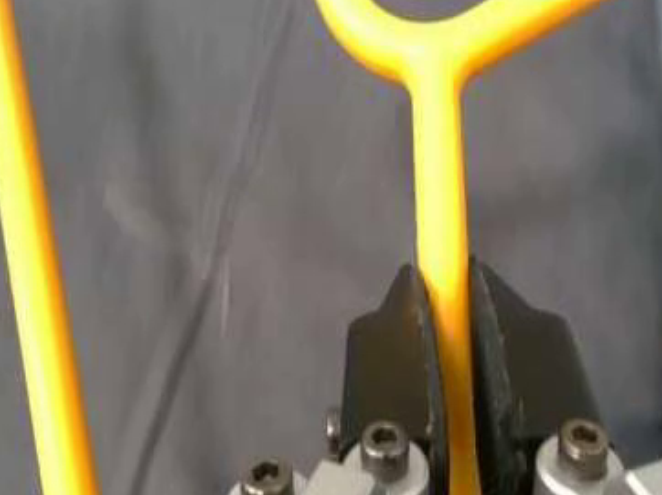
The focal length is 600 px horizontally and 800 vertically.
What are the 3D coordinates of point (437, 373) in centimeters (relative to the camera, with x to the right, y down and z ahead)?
(1.9, 1.7, 10.2)

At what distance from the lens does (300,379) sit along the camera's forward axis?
21.0cm

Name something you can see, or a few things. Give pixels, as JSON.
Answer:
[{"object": "orange clothes hanger", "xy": [437, 165]}]

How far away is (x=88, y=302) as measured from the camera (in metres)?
0.22

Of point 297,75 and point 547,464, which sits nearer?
point 547,464

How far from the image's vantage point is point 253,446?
203 millimetres

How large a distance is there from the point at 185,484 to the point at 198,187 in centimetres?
8.6

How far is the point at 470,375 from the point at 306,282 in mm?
108

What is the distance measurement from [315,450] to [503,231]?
9.9 cm

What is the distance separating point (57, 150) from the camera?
0.25m

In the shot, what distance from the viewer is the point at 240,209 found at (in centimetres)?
23.5

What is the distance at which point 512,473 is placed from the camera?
0.292 ft

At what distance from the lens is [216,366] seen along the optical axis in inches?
8.36

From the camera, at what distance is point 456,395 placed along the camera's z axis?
0.402ft

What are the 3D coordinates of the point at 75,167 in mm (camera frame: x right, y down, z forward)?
(-98, -23, 243)

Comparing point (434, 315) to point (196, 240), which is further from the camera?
point (196, 240)

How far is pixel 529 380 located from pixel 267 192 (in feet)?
0.51

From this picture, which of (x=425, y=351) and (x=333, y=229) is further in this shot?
(x=333, y=229)
